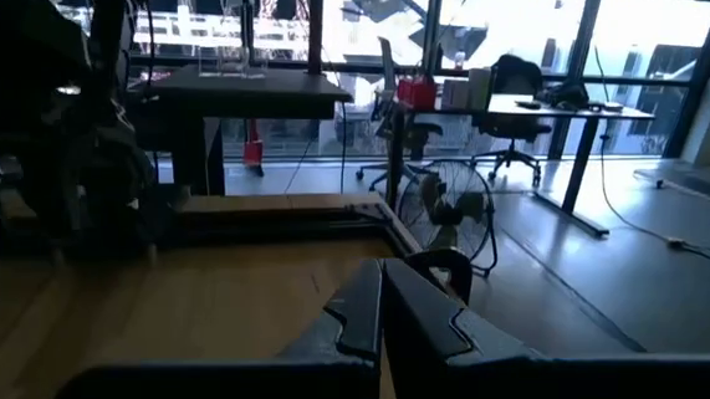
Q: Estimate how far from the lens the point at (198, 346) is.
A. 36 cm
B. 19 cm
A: A.
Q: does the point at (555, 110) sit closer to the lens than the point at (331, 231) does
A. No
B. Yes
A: A.
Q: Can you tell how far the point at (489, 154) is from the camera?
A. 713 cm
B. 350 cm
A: B.
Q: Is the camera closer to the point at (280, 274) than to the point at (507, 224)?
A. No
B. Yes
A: B.
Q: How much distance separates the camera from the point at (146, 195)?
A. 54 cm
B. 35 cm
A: A.
